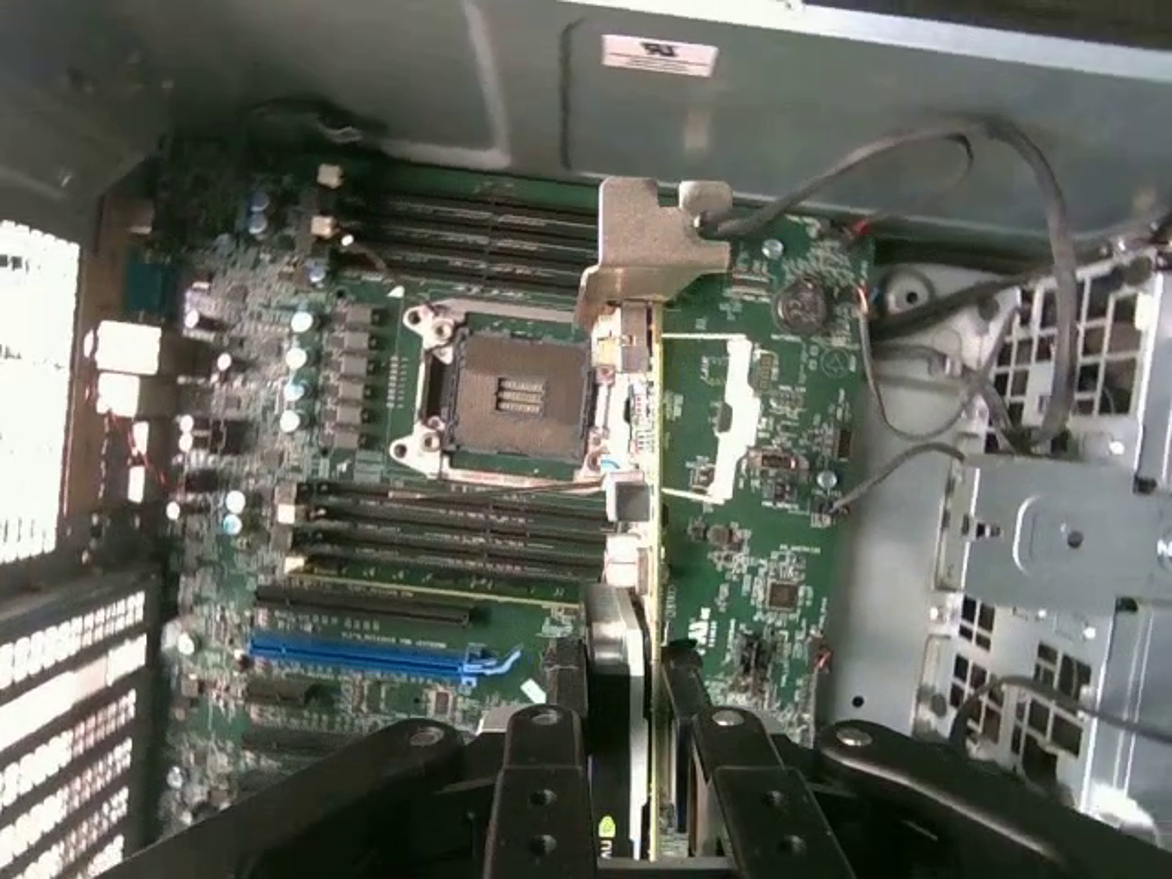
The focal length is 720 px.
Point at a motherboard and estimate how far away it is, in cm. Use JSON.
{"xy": [422, 458], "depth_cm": 30.3}
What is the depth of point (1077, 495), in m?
0.232
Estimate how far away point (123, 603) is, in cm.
27.9
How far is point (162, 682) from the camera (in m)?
0.308
